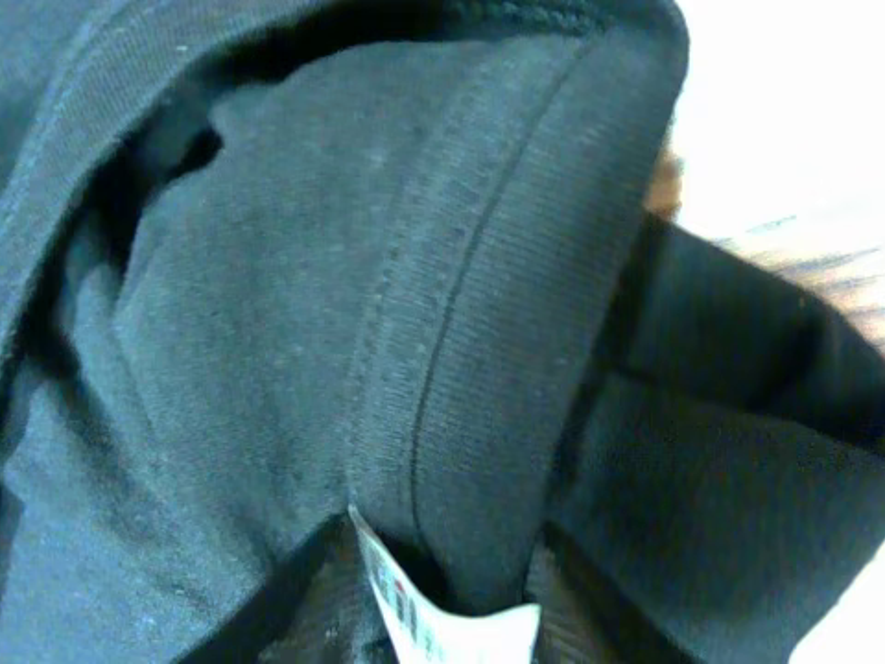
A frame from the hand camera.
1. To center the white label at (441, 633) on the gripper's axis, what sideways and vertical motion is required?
Right 0.1 centimeters / down 0.1 centimeters
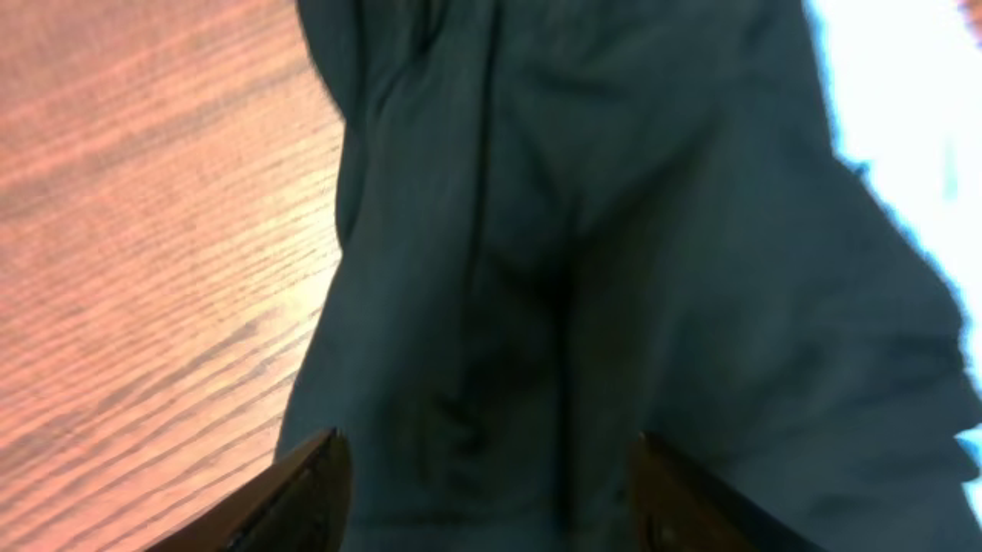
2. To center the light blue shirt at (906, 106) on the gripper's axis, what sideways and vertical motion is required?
Right 15.1 centimeters / up 5.2 centimeters
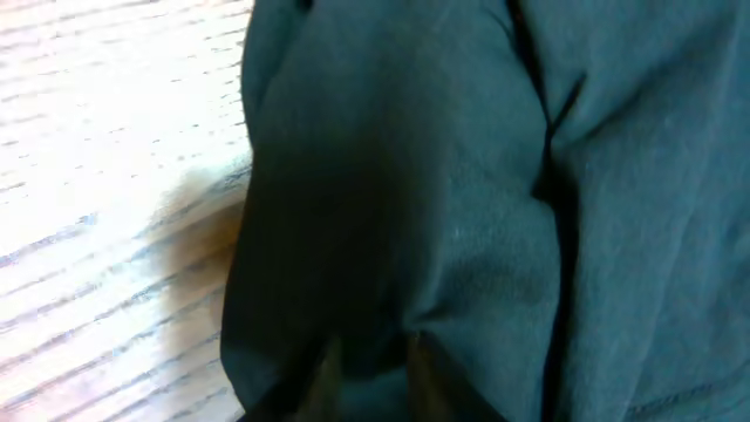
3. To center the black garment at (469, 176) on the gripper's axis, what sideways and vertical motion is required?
Right 3.5 centimeters / up 2.5 centimeters
